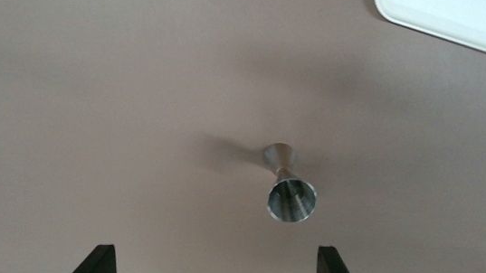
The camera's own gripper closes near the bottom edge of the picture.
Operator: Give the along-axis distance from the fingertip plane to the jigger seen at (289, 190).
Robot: 20.9 centimeters
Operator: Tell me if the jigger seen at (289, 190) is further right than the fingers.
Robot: Yes
